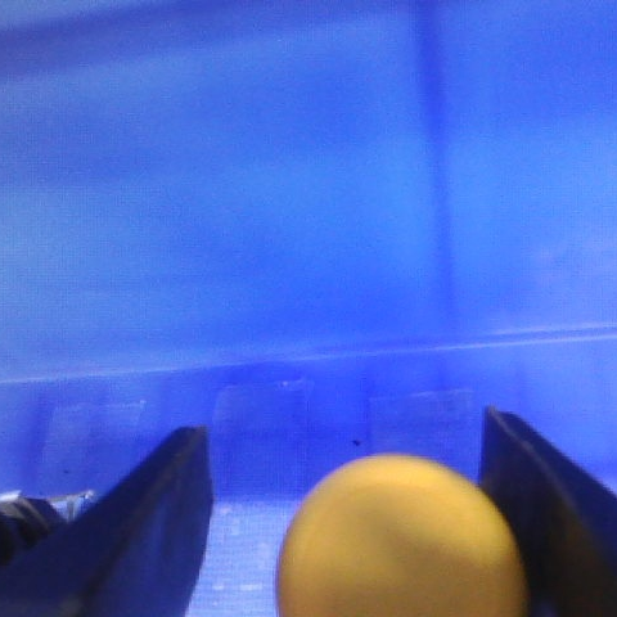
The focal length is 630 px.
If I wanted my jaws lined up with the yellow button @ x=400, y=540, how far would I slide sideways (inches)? Right by 0.3 in
